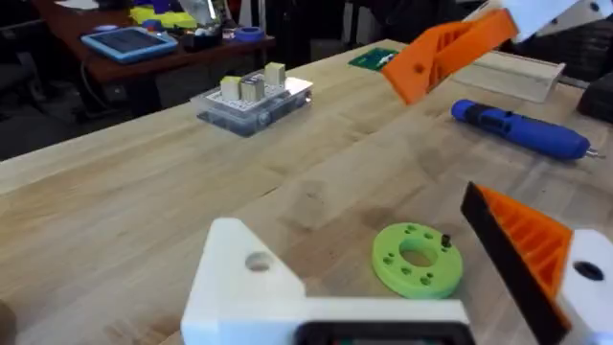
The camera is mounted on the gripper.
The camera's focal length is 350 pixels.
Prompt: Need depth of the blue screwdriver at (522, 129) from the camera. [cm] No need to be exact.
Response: 54

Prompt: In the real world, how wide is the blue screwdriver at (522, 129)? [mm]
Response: 46

